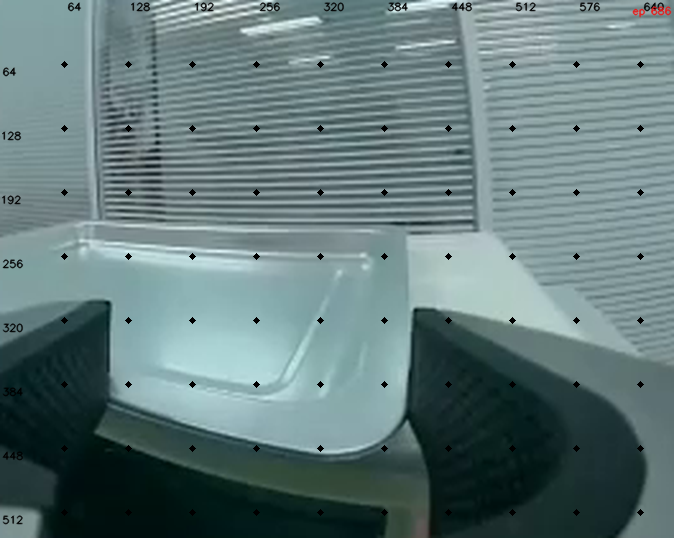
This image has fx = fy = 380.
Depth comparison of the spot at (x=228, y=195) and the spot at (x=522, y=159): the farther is the spot at (x=228, y=195).
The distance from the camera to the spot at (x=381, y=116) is 82.6 centimeters.
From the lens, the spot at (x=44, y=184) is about 107.8 centimeters away.
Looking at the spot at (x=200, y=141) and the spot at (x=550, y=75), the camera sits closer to the spot at (x=550, y=75).
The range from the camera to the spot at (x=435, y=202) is 86.7 centimeters.
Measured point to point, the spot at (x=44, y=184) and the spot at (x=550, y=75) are 152.6 centimeters apart.
